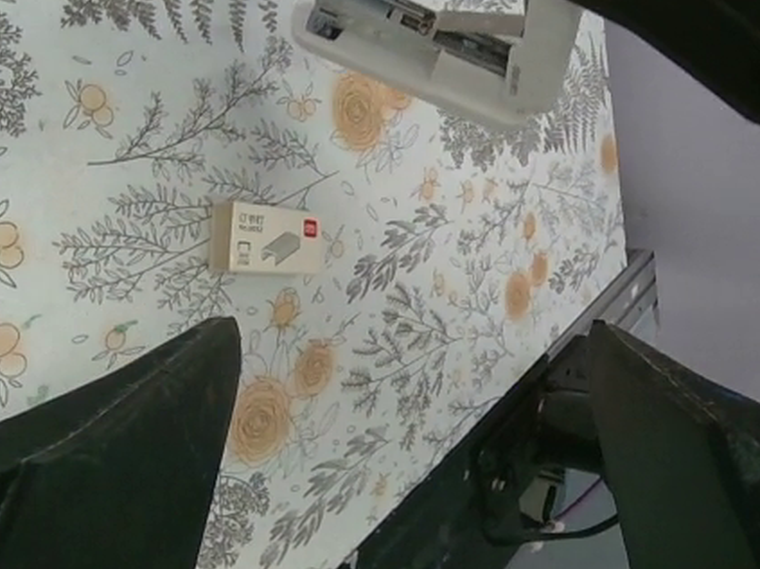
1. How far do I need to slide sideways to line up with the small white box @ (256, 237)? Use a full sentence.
The arm's lateral step to align the jaws with the small white box @ (256, 237) is 2.8 inches to the left.
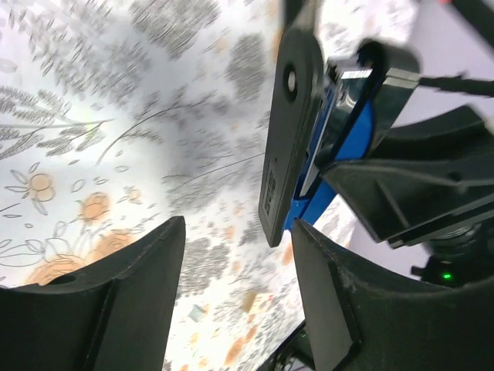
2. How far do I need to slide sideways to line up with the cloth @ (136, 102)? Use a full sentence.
The arm's lateral step to align the jaws with the cloth @ (136, 102) is 2.7 inches to the left.
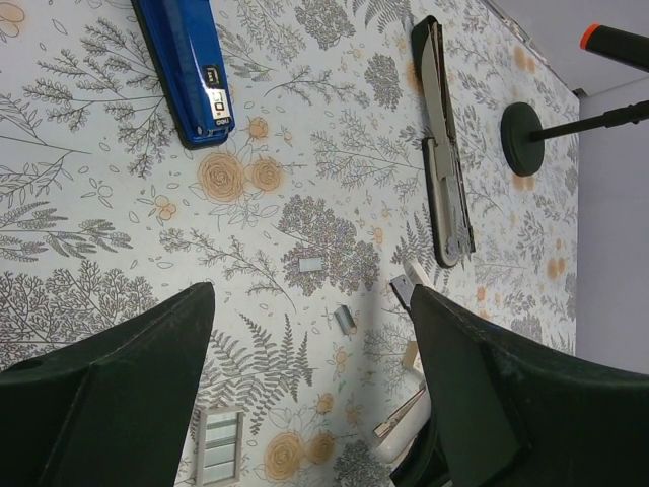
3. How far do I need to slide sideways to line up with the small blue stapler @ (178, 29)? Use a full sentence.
The arm's lateral step to align the jaws with the small blue stapler @ (178, 29) is 3.5 inches to the left.
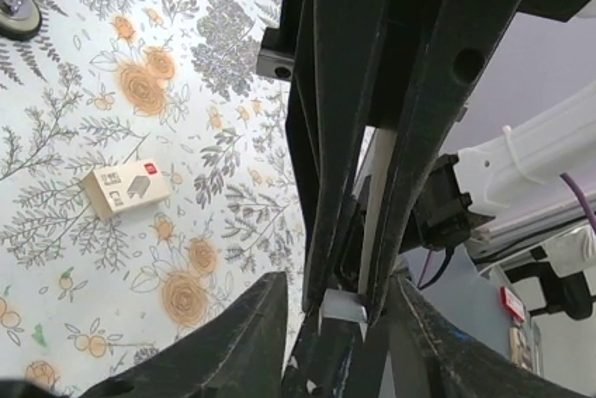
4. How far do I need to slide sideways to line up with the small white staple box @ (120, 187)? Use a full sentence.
The arm's lateral step to align the jaws with the small white staple box @ (120, 187) is 5.8 inches to the left.
